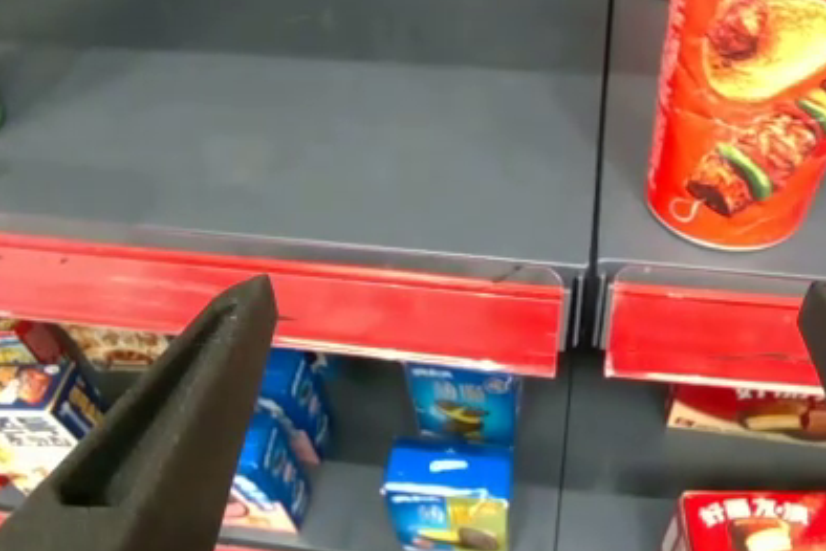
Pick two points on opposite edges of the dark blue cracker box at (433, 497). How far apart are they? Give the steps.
Real size ≈ 9.1 cm
Opposite edges: (384, 494), (509, 502)
Size in pixels = √((509 - 384)² + (502 - 494)²) = 125 px
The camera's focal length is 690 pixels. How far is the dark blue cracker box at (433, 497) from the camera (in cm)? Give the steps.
Depth = focal length · real size / size in pixels = 690 · 9.1 / 125 = 50.2 cm
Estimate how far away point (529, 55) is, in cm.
35.8
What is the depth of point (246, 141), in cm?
32.7
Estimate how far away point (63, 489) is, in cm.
7.7
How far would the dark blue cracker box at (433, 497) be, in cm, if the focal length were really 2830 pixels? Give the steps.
Depth = focal length · real size / size in pixels = 2830 · 9.1 / 125 = 206.0 cm
